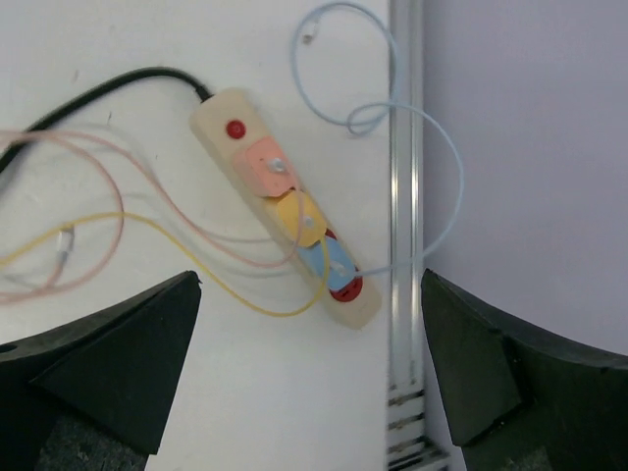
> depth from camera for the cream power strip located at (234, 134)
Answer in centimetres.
About 30.7cm
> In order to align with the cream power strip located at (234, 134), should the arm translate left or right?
Left
